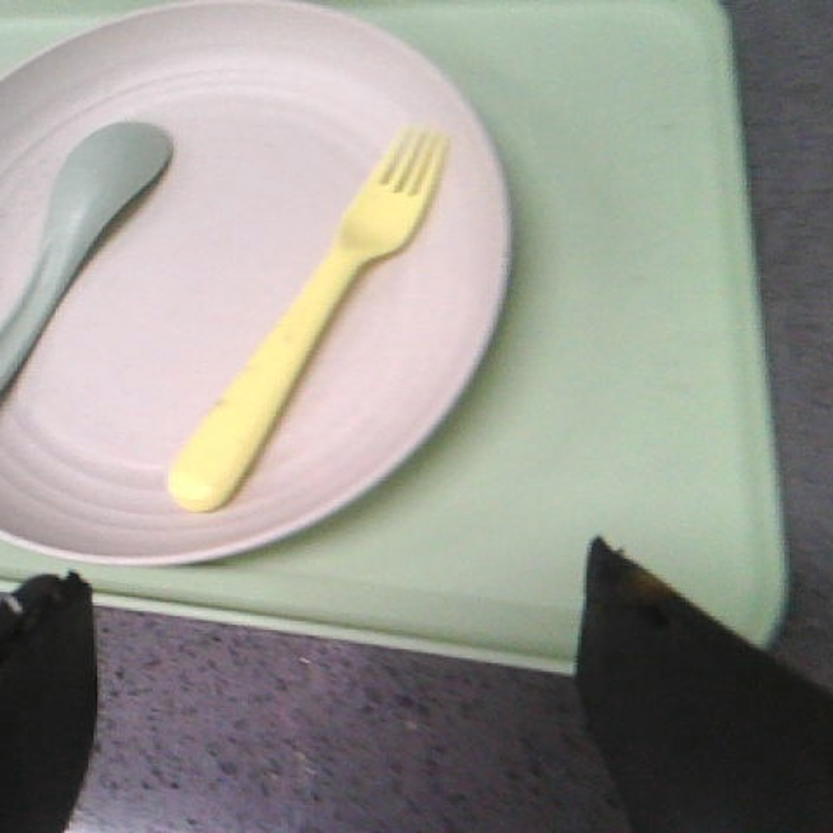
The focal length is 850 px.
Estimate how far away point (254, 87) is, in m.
0.355
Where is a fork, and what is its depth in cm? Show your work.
Location: (382, 217)
Edges: (183, 507), (439, 134)
Size in pixels = √((439 - 183)² + (507 - 134)²) = 452 px
Physical size ≈ 16.2 cm
Depth = focal length × physical size / size in pixels = 850 × 16.2 / 452 = 30.5 cm
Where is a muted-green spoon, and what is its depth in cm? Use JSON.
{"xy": [120, 160], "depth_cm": 33.4}
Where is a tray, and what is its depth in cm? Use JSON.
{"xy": [609, 417], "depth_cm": 27.2}
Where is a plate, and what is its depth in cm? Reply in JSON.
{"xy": [278, 96], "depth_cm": 35.3}
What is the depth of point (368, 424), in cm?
28.5
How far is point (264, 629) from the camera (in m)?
0.263
